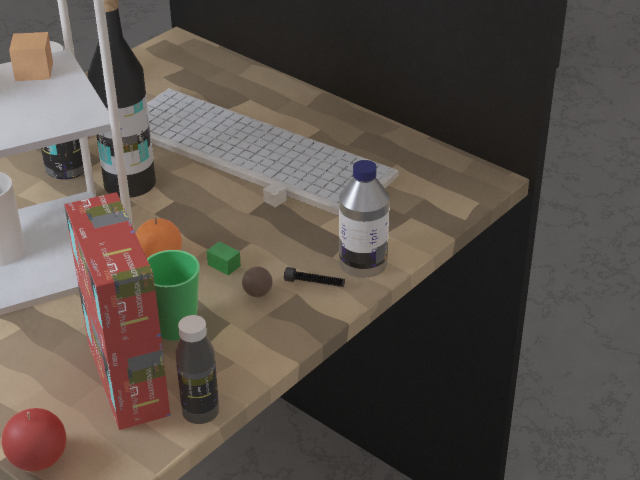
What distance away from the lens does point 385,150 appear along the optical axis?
182.1 cm

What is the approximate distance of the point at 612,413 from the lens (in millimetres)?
2469

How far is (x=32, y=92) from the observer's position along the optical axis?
149.9cm

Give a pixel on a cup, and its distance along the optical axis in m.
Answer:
[178, 295], 1.434 m

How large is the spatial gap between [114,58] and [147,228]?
0.235 metres

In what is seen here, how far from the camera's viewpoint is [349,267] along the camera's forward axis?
5.180ft

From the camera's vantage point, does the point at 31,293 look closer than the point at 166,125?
Yes

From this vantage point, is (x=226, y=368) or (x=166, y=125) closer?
(x=226, y=368)

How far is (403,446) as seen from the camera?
2300mm

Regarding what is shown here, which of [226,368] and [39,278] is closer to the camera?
[226,368]

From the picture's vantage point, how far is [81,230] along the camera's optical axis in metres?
1.313

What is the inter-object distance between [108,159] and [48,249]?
0.533 feet

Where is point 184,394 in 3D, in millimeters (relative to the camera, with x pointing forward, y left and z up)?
(1354, 153, -175)

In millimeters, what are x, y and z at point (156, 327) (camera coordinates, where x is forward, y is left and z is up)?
(1300, 177, -95)

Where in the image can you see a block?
(223,258)

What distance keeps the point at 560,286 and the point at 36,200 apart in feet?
4.752

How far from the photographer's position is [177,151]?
1814 mm

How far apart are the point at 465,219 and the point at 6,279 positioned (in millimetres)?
630

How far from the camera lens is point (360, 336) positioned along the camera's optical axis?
2222 mm
